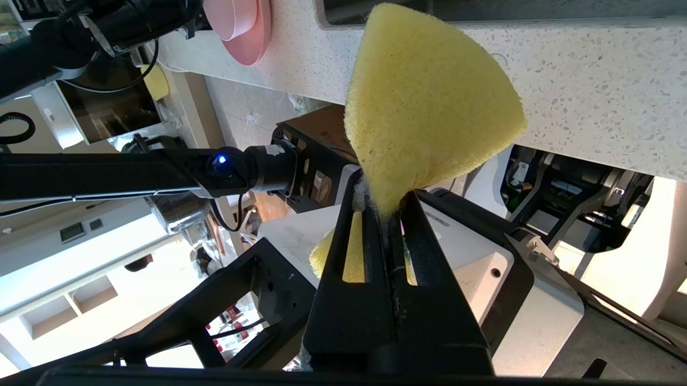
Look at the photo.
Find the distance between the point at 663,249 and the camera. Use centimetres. The camera is 82.5 centimetres from the point at 663,249.
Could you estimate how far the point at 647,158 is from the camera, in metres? 0.248 metres, roughly.
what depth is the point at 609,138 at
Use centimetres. The point at 609,138 sits about 26.1 centimetres away.
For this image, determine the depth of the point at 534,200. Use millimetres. I'd estimate 927 millimetres.
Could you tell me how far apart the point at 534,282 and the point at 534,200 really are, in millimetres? They're about 637 millimetres apart.
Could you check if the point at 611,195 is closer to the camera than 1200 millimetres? Yes
